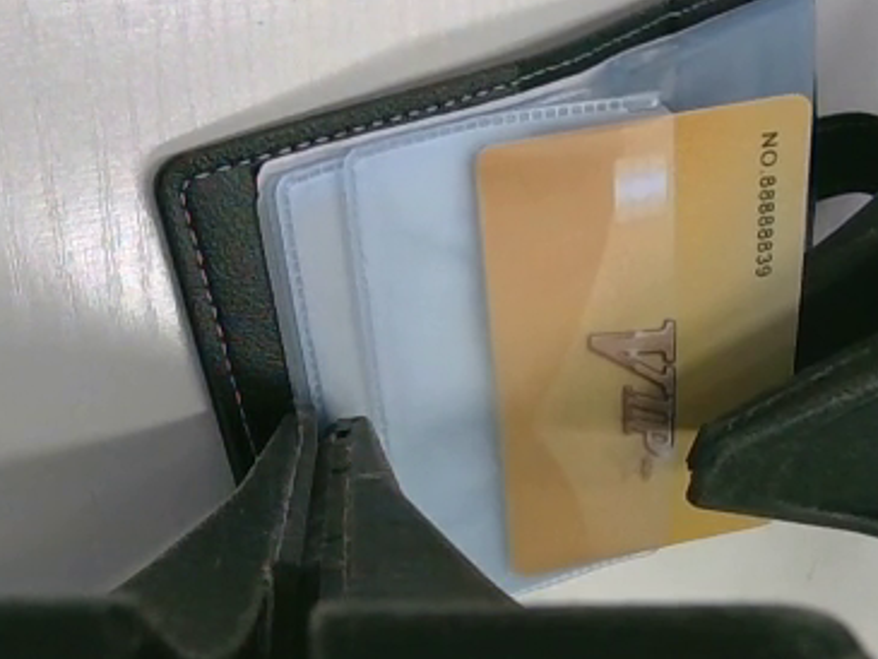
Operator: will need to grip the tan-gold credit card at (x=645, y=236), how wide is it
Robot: Around 5.2 cm.
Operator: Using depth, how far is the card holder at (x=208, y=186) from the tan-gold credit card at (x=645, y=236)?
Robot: Around 6.7 cm.
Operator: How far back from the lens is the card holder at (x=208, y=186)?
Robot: Around 13.0 cm.
